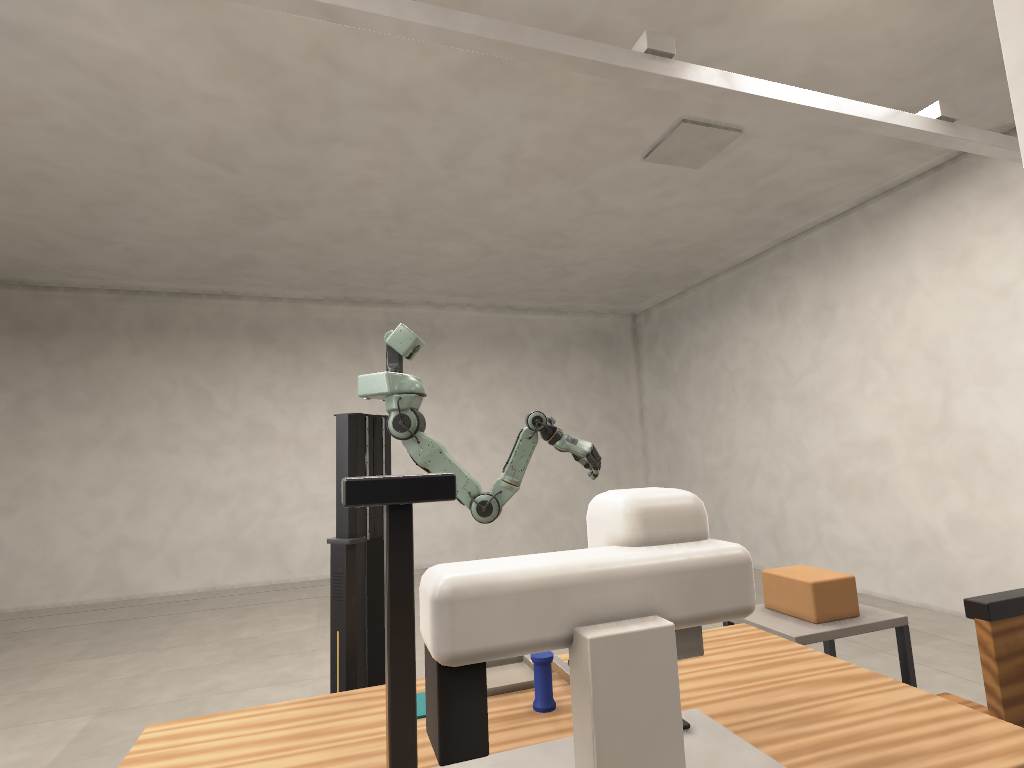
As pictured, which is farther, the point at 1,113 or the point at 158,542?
the point at 158,542

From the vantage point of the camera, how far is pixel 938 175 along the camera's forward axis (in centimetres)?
443.9

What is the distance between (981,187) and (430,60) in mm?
4189

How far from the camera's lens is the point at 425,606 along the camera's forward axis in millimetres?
880

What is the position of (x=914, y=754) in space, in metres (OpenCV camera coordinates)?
(0.827, 0.761, 1.119)

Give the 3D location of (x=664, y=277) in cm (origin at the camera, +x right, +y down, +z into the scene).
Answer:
(195.8, -136.7, 699.4)

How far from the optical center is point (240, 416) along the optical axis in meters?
6.762

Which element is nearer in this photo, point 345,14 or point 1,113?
point 345,14

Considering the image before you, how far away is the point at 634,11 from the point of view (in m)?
2.763

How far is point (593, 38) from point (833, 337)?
3.908m

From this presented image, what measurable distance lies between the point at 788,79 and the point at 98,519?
25.385 ft

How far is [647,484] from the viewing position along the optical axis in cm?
843.9

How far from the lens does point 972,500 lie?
13.780 feet

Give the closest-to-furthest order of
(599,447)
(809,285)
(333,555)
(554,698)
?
(554,698), (333,555), (809,285), (599,447)

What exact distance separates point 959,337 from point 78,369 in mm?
8766

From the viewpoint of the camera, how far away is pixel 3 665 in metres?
4.129

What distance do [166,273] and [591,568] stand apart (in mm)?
6711

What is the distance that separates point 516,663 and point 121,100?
12.481ft

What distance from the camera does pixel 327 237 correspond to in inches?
209.50

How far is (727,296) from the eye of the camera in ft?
22.244

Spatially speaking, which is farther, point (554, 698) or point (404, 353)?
point (404, 353)

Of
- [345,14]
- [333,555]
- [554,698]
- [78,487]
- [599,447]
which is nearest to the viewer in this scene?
[554,698]

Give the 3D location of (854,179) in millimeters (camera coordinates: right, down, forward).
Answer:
(2905, -1735, 4621)
